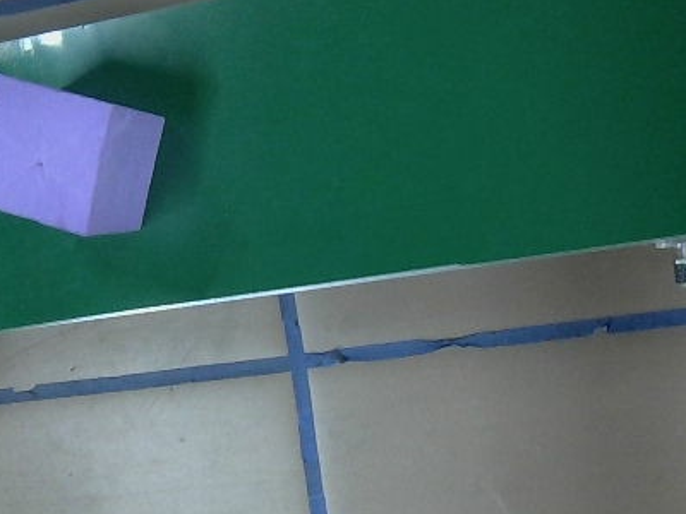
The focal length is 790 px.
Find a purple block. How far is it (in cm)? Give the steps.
Location: (64, 161)
Opposite edges: (48, 224), (81, 97)
Apparent span = sqrt((81 - 48)^2 + (224 - 97)^2) = 131 px
Physical span ≈ 6.2 cm
Depth = focal length * physical span / apparent span = 790 * 6.2 / 131 = 37.4 cm
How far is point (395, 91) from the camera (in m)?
0.387
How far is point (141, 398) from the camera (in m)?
0.500
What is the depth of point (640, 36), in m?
0.368
